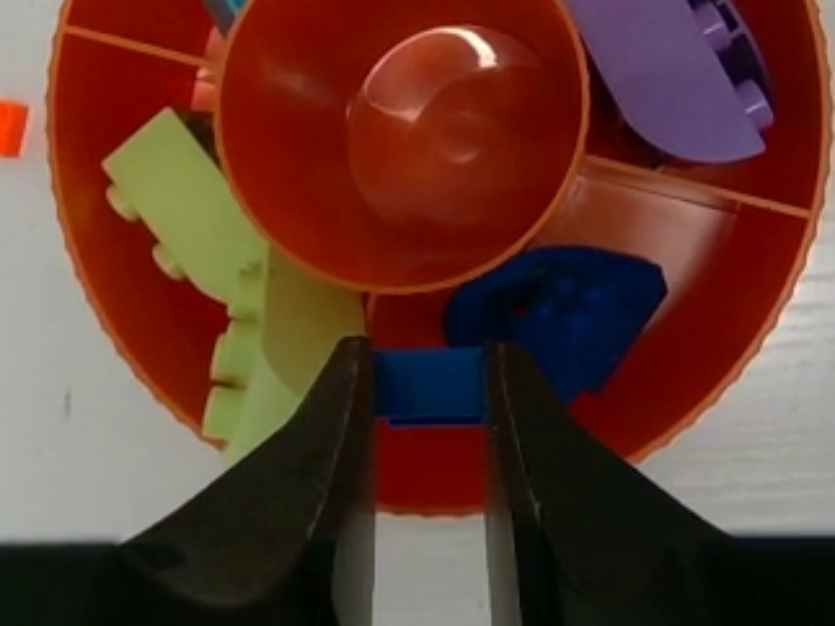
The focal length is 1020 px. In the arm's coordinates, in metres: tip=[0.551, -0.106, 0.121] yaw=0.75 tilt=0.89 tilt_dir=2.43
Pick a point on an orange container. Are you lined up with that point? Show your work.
Orange container: pixel (727, 231)
Where the gripper would land if it went straight down: (431, 359)
Gap right in the image ≈ 0.053 m
Gap up in the image ≈ 0.019 m
Image right, in the arm's axes = (cos(yaw), sin(yaw)) = (cos(0.75), sin(0.75)) = (0.732, 0.682)
Image up, in the arm's axes = (-sin(yaw), cos(yaw)) = (-0.682, 0.732)
Move = gap right × image right + gap up × image up = 0.053 × (0.732, 0.682) + 0.019 × (-0.682, 0.732) = (0.026, 0.050) m
Goal = tip + move = (0.551, -0.106) + (0.026, 0.050) = (0.577, -0.056) m
Length of the move = √(0.026² + 0.050²) = 0.056 m
Lined up (within 0.02 m)? 0.056 ≥ 0.02, so no
